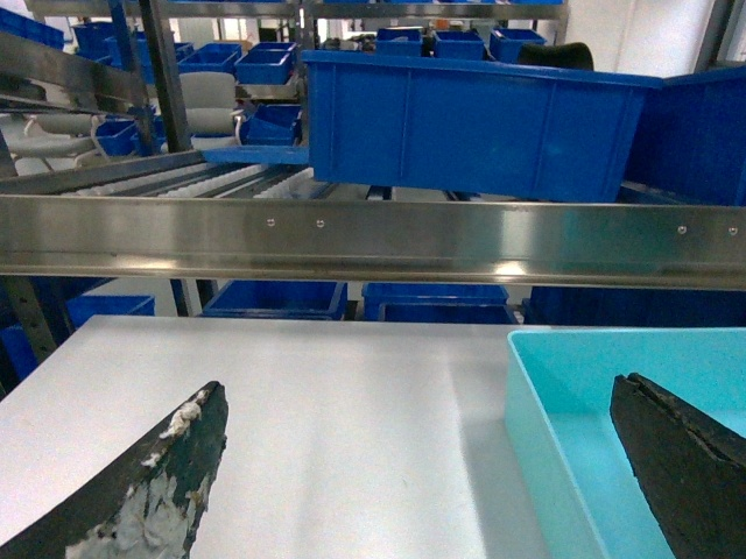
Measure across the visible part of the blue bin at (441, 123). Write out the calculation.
Real span ≈ 43.4 cm
Opposite edges: (310, 112), (630, 140)
Apparent span = √((630 - 310)² + (140 - 112)²) = 321 px
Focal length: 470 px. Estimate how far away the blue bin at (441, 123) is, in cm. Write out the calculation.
Depth = focal length × real span / apparent span = 470 × 43.4 / 321 = 63.5 cm
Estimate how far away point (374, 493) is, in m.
0.401
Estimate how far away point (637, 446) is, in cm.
9.7
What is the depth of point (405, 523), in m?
0.376
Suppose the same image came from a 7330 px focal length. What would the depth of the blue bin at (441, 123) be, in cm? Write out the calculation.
Depth = focal length × real span / apparent span = 7330 × 43.4 / 321 = 991.0 cm
